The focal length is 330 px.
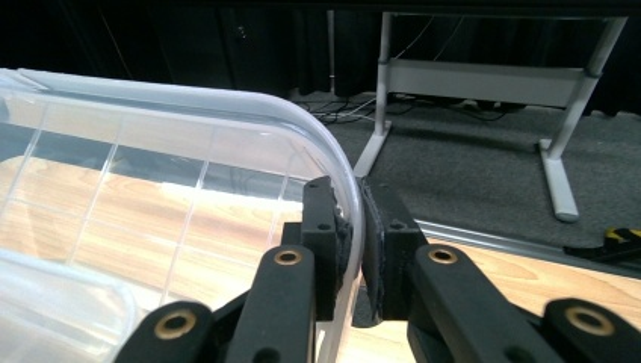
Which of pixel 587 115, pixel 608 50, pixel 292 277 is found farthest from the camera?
pixel 587 115

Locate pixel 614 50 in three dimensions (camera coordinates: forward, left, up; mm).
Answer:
(1482, -1335, 593)

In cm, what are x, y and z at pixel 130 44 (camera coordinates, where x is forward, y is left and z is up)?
(123.2, 71.4, 51.7)

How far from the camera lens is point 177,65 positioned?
1.37 m

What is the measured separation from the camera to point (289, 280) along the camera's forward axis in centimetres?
6.3

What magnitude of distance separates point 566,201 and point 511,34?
2.597ft

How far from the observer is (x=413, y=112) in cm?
182.3

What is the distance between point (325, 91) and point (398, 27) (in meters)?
0.63

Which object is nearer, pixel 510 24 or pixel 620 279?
pixel 620 279

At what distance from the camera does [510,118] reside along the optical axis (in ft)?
5.60

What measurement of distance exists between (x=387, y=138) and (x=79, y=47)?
1309 mm

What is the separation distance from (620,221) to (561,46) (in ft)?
2.59

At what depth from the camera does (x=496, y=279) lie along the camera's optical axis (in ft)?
0.94

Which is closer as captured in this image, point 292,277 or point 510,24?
point 292,277

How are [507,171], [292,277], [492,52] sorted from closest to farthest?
[292,277] → [507,171] → [492,52]

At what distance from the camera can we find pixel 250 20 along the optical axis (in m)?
1.44

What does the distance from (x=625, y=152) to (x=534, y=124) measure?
1.217 ft

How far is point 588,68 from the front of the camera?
117.6cm

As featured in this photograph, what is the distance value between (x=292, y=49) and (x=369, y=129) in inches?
26.75

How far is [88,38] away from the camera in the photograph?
1123 millimetres

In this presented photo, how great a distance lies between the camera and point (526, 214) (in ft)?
3.98

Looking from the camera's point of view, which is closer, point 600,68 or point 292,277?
point 292,277

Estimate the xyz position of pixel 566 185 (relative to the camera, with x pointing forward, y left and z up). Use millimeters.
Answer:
(1255, -947, -15)
